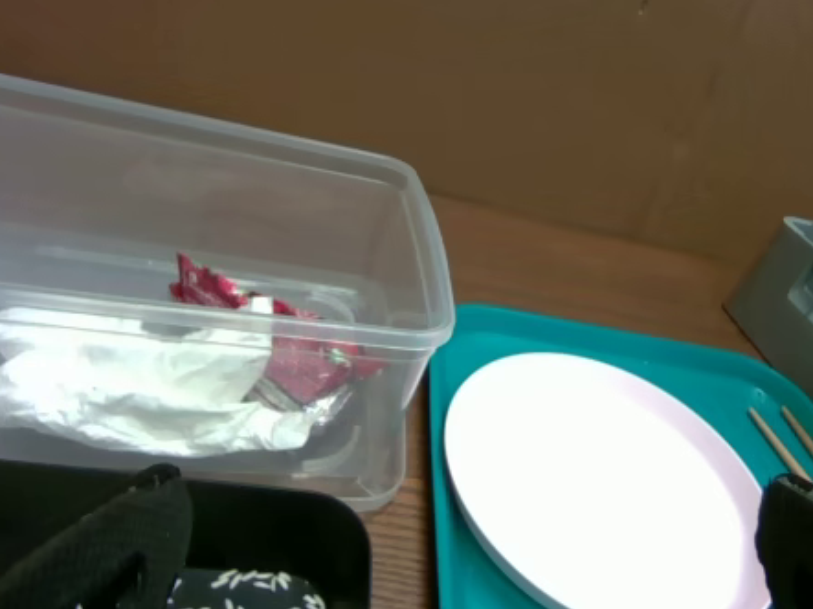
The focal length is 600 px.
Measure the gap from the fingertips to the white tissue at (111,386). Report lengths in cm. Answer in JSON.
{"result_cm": 21.4}
